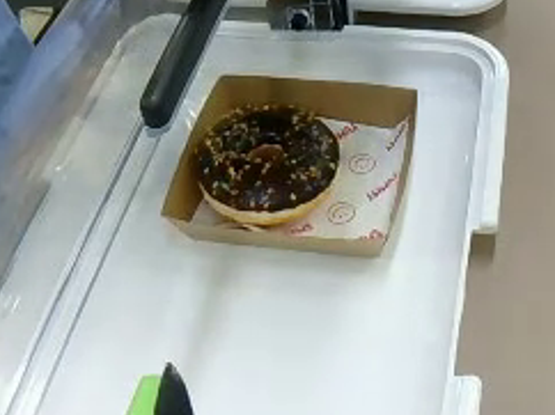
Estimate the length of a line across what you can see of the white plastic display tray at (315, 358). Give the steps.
True span ≈ 23.6 cm
Opposite edges: (50, 321), (452, 361)
Span in pixels = sqrt((452 - 50)^2 + (361 - 321)^2) = 404 px
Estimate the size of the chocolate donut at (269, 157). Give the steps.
True span ≈ 9.5 cm
Opposite edges: (196, 165), (338, 165)
Span in pixels = 338 - 196 = 142 px
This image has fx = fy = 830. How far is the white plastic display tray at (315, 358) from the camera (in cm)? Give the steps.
Depth = focal length * true span / span in pixels = 830 * 23.6 / 404 = 48.5 cm
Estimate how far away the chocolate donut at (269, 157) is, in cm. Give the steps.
Depth = focal length * true span / span in pixels = 830 * 9.5 / 142 = 55.5 cm
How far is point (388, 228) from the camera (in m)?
0.51
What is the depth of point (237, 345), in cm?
46.0
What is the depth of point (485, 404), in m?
0.45
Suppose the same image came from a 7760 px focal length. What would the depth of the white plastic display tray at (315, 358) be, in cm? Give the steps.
Depth = focal length * true span / span in pixels = 7760 * 23.6 / 404 = 453.3 cm
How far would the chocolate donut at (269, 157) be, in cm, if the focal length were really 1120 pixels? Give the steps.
Depth = focal length * true span / span in pixels = 1120 * 9.5 / 142 = 74.9 cm
